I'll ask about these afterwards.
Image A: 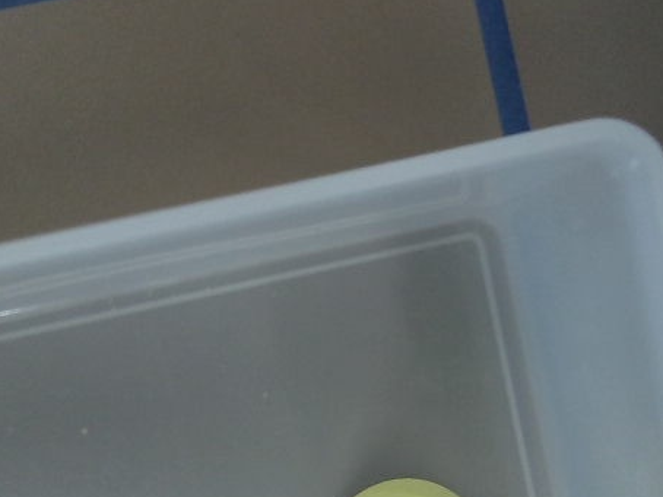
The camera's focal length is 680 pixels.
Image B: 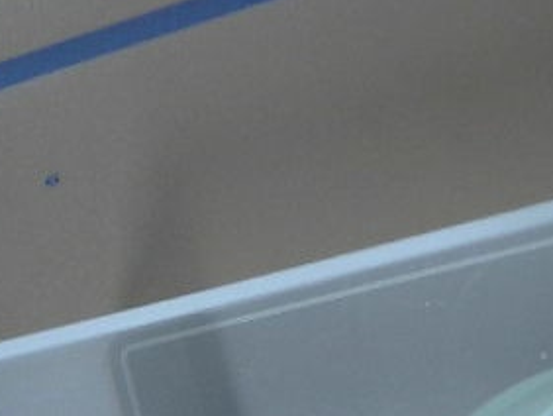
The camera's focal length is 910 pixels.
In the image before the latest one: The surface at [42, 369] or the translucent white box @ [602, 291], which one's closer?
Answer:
The translucent white box @ [602, 291]
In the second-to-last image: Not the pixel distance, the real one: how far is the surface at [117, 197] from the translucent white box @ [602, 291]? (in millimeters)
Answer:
160 millimeters
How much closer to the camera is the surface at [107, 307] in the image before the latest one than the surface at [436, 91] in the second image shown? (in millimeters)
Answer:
56 millimeters
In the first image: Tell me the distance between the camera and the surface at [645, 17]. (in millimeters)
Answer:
243 millimeters
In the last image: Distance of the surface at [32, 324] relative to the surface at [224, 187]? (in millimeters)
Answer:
90 millimeters
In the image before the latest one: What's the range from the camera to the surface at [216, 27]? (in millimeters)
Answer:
240 millimeters
